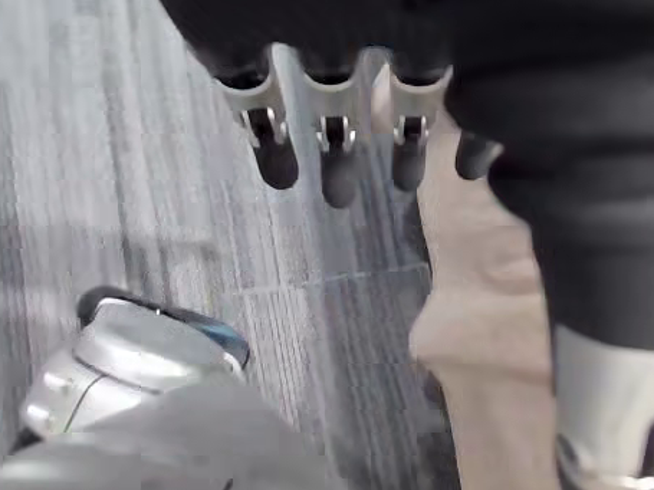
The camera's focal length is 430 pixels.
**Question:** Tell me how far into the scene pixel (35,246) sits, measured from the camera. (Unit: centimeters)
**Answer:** It's roughly 55.7 centimeters from the lens.

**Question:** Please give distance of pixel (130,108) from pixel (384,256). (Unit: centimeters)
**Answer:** Around 40.3 centimeters, point to point.

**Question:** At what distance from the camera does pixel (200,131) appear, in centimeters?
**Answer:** Approximately 64.5 centimeters.

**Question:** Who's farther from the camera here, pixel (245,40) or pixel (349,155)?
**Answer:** Farther: pixel (349,155)

